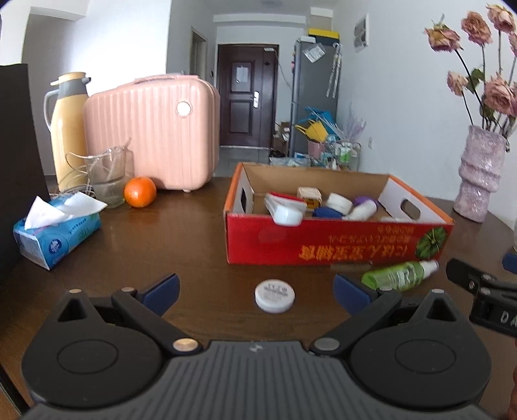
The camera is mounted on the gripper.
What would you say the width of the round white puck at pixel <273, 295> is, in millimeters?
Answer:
40 mm
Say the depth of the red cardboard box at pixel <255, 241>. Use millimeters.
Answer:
Looks like 276 mm.
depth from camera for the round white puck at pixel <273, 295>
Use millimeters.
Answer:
238 mm or so.
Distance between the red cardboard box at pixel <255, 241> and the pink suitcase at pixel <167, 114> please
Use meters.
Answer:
I'd say 0.310 m.
